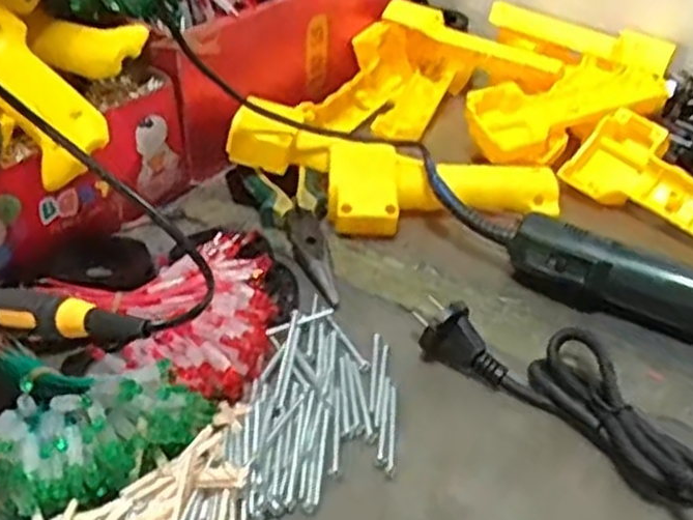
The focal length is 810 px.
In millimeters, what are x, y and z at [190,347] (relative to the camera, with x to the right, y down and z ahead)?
(-80, 45, 419)

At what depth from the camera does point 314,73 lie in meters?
0.67

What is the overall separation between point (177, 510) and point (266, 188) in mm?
263

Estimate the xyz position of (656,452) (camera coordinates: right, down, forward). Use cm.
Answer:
(14.4, 9.0, 37.5)

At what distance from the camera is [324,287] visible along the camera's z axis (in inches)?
19.59

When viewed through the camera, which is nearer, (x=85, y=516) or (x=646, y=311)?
(x=85, y=516)

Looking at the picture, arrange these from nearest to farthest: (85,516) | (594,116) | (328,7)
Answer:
(85,516) → (594,116) → (328,7)

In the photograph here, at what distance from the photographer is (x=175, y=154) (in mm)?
570

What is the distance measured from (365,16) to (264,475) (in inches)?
18.20

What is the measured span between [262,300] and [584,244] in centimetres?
19.5

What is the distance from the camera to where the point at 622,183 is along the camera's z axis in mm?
592

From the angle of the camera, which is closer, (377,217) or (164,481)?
(164,481)

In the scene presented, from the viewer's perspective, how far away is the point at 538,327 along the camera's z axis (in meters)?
0.47

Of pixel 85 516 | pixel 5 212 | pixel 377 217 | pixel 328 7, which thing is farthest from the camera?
pixel 328 7

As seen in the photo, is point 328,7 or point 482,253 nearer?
point 482,253

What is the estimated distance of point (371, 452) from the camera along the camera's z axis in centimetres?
39.8

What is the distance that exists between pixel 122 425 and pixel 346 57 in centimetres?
42.4

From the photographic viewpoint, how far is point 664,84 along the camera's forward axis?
2.107ft

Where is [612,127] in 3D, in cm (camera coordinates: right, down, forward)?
(19.8, -9.8, 59.9)

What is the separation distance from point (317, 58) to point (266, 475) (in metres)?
0.40

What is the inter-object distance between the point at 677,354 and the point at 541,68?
311mm

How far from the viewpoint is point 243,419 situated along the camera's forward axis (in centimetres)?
40.1

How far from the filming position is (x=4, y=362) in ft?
1.39
